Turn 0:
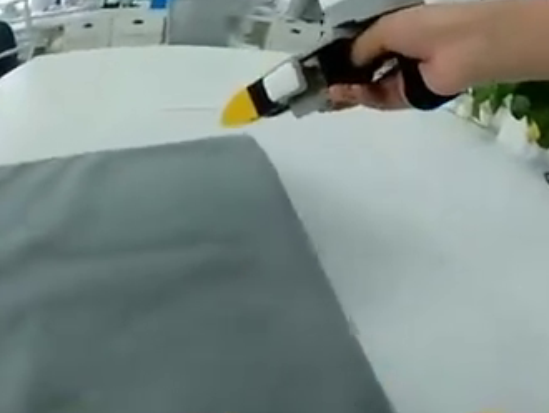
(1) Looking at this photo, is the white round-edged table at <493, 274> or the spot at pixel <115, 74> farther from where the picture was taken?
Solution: The spot at pixel <115, 74>
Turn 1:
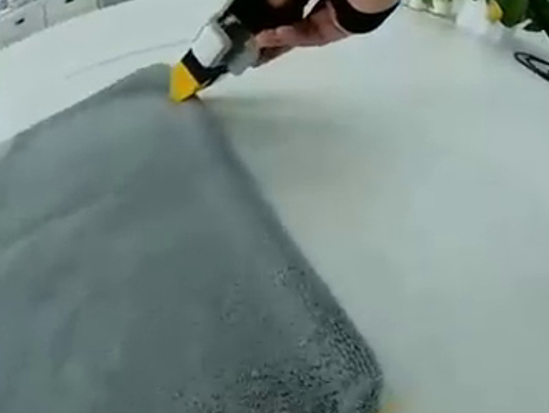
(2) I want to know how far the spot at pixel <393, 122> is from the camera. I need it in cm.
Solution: About 27.3 cm
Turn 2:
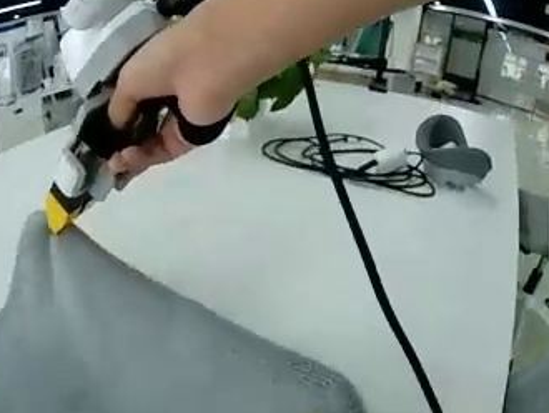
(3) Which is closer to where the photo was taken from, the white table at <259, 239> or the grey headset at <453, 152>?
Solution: The white table
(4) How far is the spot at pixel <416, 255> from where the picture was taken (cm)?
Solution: About 35.9 cm
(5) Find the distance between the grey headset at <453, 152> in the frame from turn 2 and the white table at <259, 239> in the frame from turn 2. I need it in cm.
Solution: About 34.2 cm
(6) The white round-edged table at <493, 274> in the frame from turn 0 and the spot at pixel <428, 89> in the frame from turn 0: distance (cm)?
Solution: About 18.0 cm
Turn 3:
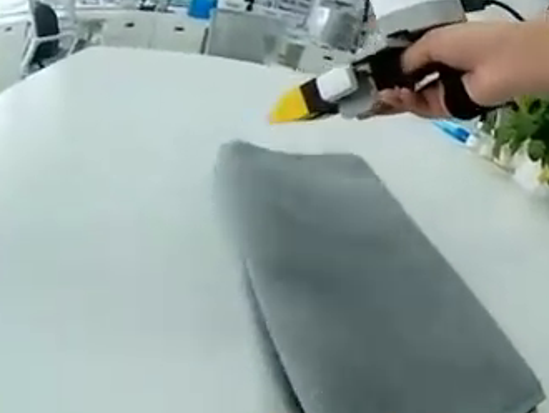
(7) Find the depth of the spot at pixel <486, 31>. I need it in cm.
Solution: About 18.0 cm
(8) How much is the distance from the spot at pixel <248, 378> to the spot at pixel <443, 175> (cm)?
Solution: About 53.9 cm
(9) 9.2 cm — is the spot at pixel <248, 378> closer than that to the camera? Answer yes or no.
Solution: No
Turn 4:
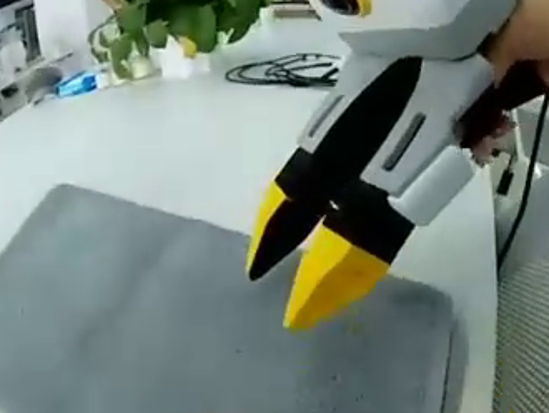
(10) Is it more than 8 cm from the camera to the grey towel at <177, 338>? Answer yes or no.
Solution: Yes
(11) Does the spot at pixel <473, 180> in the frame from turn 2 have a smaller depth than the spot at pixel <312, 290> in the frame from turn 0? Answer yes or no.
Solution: No
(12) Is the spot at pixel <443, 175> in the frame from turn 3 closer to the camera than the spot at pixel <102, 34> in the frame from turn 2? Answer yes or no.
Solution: No
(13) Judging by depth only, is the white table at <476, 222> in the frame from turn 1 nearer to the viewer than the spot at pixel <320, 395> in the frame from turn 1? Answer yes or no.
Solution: No
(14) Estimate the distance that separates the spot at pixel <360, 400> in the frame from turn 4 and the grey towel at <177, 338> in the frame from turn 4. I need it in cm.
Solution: About 10.7 cm
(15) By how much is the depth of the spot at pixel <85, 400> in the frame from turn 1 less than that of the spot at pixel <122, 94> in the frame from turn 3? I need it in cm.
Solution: 44.7 cm
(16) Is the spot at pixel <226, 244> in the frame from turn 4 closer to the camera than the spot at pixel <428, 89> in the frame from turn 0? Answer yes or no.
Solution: No
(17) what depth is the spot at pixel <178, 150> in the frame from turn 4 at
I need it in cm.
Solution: About 39.3 cm
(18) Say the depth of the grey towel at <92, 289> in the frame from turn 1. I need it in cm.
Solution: About 15.2 cm
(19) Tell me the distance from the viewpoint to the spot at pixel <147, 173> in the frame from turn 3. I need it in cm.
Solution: About 34.5 cm
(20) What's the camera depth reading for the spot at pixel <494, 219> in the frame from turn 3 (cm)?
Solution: About 48.4 cm
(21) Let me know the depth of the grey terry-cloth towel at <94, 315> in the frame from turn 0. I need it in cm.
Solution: About 18.3 cm
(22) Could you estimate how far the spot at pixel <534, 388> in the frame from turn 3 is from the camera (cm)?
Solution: About 16.7 cm
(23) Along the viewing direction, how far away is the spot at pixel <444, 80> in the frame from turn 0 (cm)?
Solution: About 18.6 cm
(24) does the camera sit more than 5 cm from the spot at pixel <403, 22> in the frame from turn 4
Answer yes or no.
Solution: Yes
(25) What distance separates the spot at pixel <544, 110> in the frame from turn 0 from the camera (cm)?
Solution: About 54.8 cm
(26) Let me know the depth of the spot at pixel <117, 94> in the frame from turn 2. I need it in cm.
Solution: About 19.0 cm
